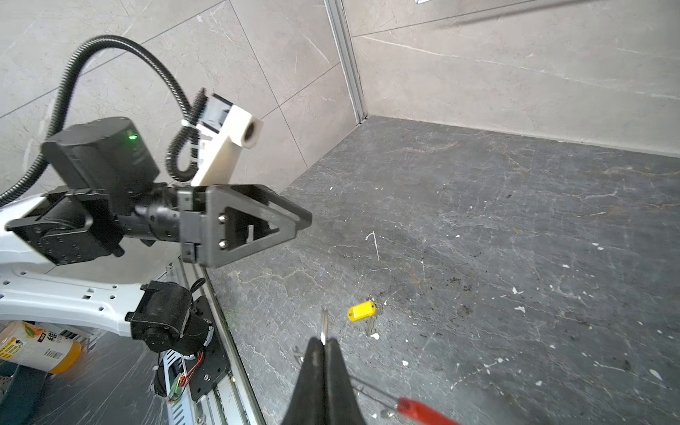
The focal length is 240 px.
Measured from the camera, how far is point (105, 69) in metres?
0.501

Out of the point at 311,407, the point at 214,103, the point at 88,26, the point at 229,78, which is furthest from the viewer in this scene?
the point at 229,78

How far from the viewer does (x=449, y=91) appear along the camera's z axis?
61.3 centimetres

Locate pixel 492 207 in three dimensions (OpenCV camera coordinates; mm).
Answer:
(305, -8, 434)

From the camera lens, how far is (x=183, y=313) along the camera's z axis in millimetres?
397

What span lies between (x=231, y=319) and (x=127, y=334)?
0.169 metres

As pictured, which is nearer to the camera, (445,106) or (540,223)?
(540,223)

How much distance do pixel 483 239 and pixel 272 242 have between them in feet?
1.193

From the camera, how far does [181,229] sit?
0.691 ft

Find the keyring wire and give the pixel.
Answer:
(323, 323)

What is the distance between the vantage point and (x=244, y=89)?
0.666 m

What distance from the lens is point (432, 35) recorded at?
0.568 meters

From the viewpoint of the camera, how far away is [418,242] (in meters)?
0.443

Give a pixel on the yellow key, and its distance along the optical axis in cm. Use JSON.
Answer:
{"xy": [362, 310], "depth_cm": 39.3}

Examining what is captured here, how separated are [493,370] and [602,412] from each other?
3.53 inches

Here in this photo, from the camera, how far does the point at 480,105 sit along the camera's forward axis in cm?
57.7

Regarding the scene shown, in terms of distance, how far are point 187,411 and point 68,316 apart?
0.739ft

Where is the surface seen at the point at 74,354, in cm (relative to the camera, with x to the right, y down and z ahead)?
(-60.2, 32.0, 57.2)

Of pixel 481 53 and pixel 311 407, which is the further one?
pixel 481 53
